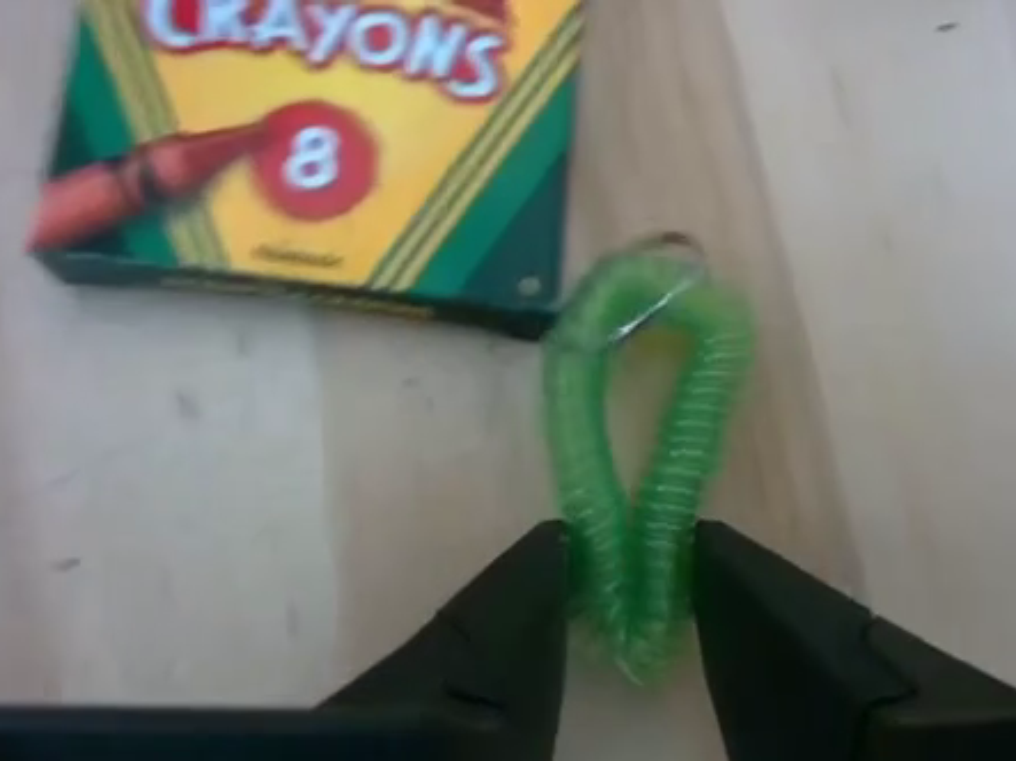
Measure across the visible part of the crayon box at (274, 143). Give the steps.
Physical span: about 6.7 cm
Edges: (59, 125), (564, 169)
Span in the image = sqrt((564 - 59)^2 + (169 - 125)^2) = 507 px
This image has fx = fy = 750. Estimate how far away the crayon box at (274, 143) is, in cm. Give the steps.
Distance = focal length * physical span / span in the image = 750 * 6.7 / 507 = 9.9 cm
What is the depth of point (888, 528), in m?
0.12
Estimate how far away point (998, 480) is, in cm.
12.2
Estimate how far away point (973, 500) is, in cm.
12.1
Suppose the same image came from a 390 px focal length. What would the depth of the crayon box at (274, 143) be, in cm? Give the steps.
Distance = focal length * physical span / span in the image = 390 * 6.7 / 507 = 5.2 cm
